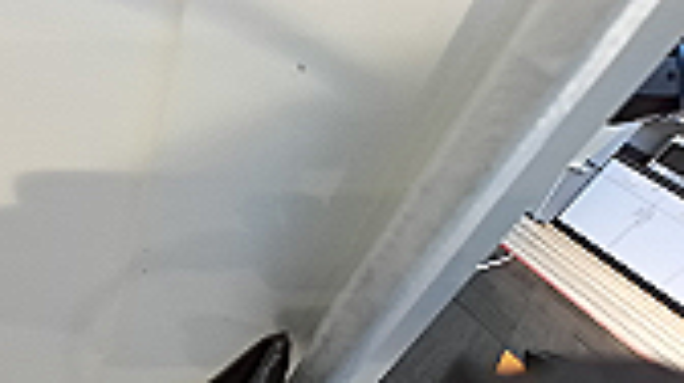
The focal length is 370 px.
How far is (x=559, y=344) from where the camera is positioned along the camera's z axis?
1869mm

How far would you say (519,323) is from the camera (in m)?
1.874

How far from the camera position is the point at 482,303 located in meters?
1.886

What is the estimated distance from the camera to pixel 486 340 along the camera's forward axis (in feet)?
5.467

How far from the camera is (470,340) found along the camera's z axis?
5.345ft

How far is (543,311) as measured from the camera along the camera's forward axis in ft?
6.748

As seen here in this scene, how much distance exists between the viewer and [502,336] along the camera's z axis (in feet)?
5.713

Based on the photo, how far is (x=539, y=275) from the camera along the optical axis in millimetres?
2391

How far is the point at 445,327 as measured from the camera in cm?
162.3
